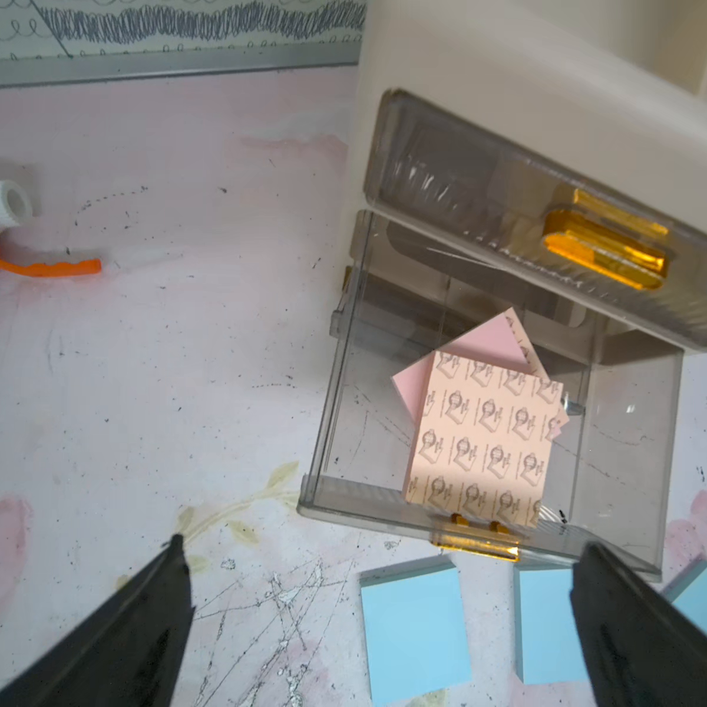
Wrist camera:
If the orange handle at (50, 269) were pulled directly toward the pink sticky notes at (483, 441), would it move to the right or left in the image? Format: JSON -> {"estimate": "right"}
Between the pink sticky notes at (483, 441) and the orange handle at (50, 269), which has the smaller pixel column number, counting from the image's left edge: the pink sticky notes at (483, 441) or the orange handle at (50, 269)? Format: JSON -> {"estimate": "the orange handle"}
